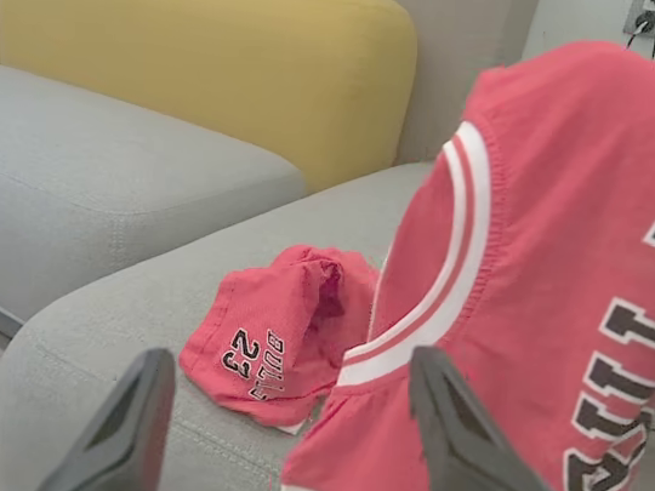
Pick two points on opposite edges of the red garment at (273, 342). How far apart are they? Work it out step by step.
Physical span ≈ 14.0 cm
Endpoints: (234, 410), (327, 250)
Span in the image = √((327 - 234)² + (410 - 250)²) = 185 px
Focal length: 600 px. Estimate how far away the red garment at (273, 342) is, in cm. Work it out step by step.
Depth = focal length × physical span / span in the image = 600 × 14.0 / 185 = 45.4 cm
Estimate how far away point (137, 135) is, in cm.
107.1
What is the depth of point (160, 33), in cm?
135.8
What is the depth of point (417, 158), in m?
1.423
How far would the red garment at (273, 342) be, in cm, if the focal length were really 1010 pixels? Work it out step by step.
Depth = focal length × physical span / span in the image = 1010 × 14.0 / 185 = 76.4 cm
